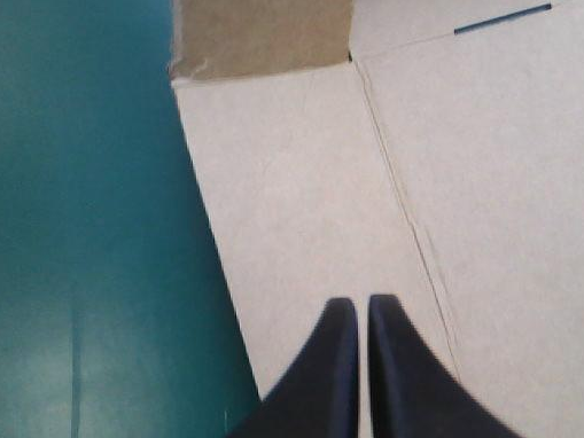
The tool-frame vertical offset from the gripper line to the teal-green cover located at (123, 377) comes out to 11.2 cm down.
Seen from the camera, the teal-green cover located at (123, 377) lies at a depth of 27.7 cm.
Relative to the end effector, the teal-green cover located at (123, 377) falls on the left.
